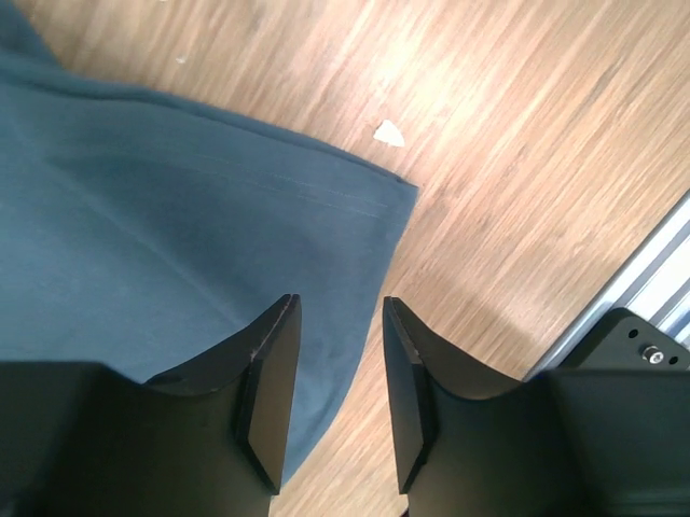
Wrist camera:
camera depth of point (x=286, y=35) (millimeters): 167
shallower of point (x=27, y=282) and point (x=648, y=253): point (x=27, y=282)
depth reading for point (x=302, y=158) (millimeters): 185
depth order point (x=109, y=60) vs point (x=254, y=464) - farther: point (x=109, y=60)
distance from camera to point (x=257, y=172) (millimeters): 185
point (x=27, y=282) to point (x=648, y=253) straight line (millimeters): 315
